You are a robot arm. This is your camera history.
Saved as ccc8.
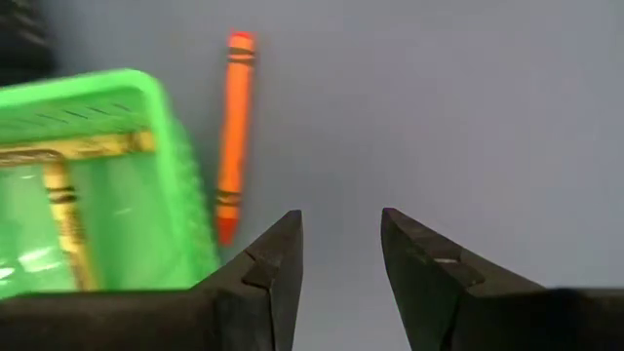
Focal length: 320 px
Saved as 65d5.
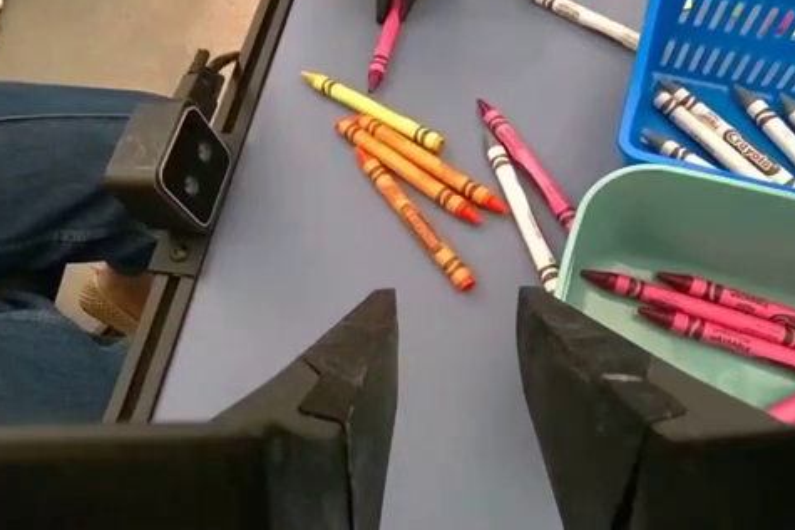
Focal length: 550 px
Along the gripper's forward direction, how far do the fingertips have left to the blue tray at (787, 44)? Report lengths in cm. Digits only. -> 17.1
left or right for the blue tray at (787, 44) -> right
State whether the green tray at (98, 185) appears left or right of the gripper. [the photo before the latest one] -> left
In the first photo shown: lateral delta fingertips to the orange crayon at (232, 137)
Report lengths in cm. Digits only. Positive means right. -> -4.5
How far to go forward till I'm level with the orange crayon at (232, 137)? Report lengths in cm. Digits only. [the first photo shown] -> 4.1
